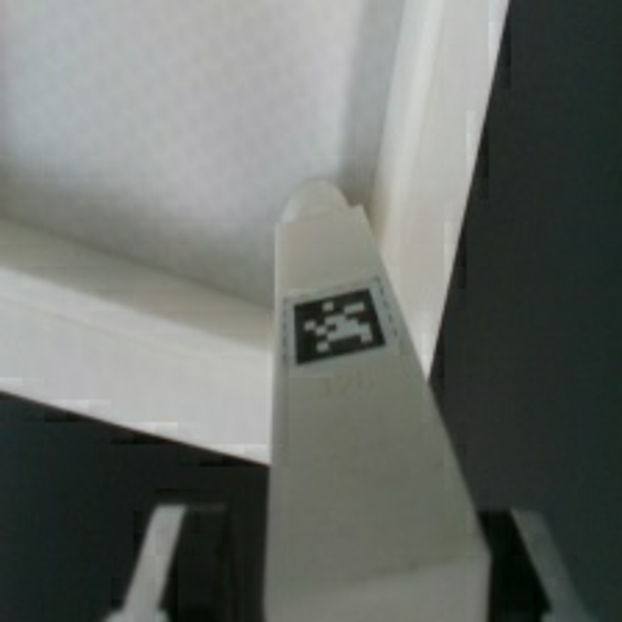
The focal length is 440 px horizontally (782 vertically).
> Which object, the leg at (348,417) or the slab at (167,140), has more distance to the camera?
The slab.
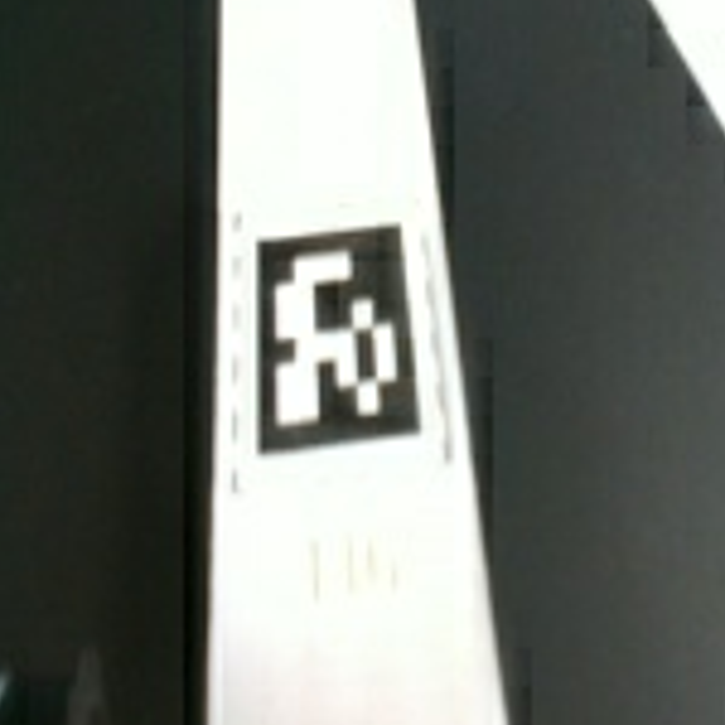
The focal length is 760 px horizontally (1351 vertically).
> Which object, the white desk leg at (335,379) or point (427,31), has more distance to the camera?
Point (427,31).
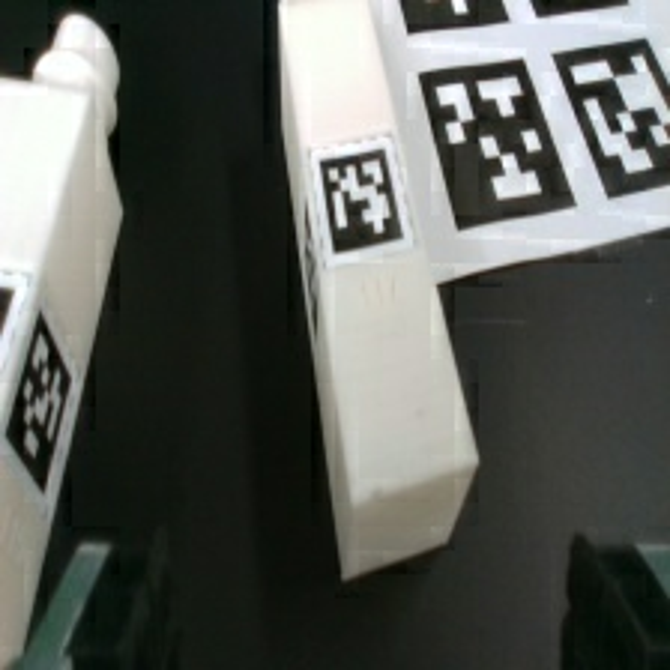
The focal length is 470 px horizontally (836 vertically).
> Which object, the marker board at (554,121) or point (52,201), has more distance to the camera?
The marker board at (554,121).
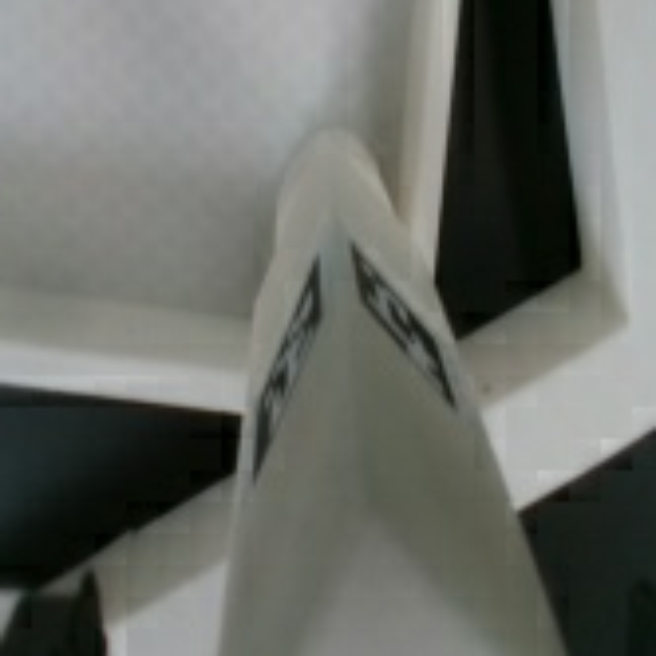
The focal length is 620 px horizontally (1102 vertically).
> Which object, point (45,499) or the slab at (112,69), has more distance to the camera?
Point (45,499).
